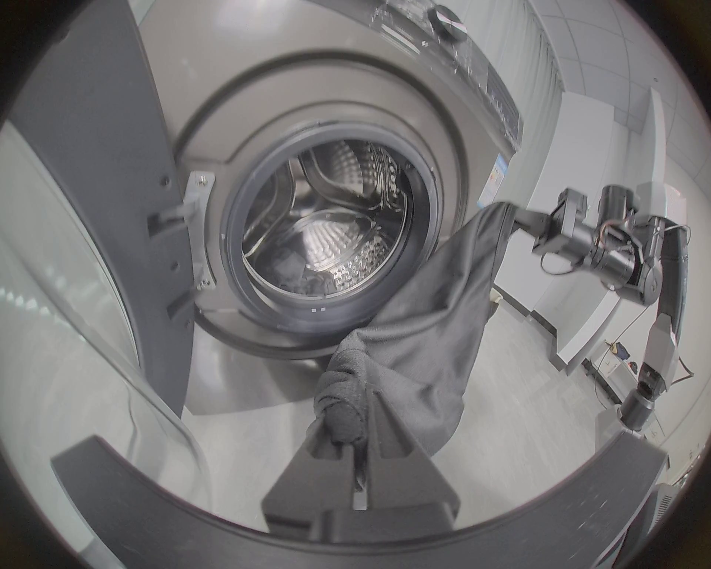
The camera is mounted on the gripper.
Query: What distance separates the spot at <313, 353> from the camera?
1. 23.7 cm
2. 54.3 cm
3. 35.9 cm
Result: 3
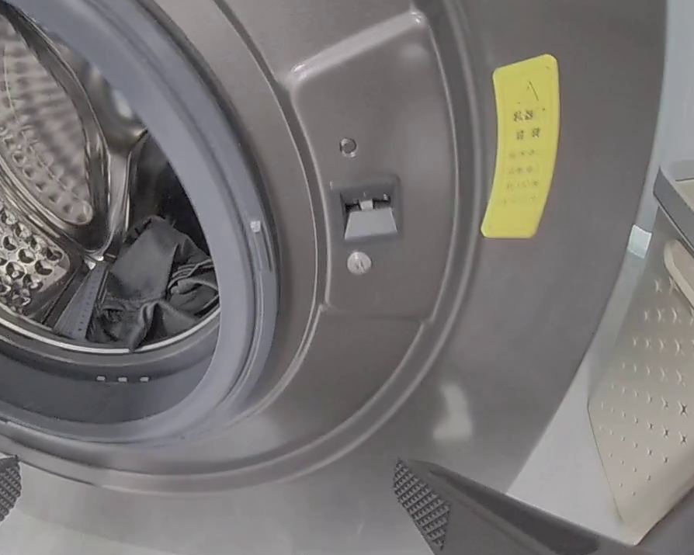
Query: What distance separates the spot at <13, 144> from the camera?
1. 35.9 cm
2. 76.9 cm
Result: 1
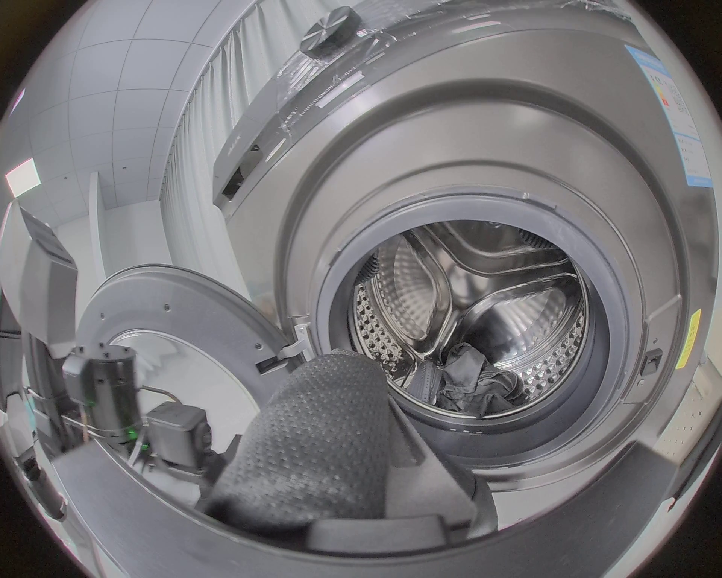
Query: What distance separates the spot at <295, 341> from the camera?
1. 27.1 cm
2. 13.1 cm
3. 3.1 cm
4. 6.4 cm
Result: 1
